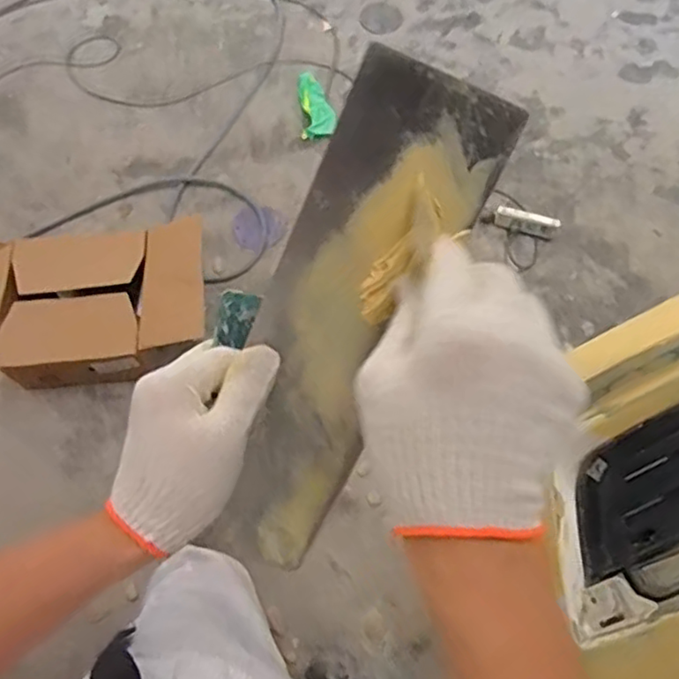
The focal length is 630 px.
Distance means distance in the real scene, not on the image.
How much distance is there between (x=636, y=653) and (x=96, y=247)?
137.6cm

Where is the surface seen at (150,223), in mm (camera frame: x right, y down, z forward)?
(-523, -325, 1752)

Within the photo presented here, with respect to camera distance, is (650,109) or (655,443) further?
(650,109)

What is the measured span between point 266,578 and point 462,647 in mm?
1120

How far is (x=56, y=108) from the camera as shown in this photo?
1.87 metres

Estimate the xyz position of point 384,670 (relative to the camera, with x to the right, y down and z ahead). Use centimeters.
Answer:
(9.5, 67.2, 134.5)

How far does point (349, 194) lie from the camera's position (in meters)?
0.36

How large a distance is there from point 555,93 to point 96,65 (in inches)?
56.65

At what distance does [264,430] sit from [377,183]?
0.17m

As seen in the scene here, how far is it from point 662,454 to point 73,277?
131.5cm

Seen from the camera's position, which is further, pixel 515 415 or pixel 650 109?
pixel 650 109

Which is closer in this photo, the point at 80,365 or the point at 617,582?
the point at 617,582

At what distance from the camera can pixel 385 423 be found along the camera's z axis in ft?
0.89

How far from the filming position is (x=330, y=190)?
1.166 ft

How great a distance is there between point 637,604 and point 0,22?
2325mm

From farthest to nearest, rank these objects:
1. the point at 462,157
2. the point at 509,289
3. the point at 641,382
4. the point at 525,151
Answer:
1. the point at 525,151
2. the point at 641,382
3. the point at 462,157
4. the point at 509,289

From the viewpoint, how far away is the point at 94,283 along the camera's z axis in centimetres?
148.5

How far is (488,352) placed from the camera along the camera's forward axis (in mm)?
252

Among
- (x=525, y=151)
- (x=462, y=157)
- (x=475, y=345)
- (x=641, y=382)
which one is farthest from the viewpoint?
(x=525, y=151)

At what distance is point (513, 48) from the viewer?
202.3cm

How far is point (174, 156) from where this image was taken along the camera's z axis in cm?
184.8

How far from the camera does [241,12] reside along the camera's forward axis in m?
2.05

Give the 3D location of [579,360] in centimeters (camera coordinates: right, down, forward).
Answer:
(21.9, 1.8, 57.3)
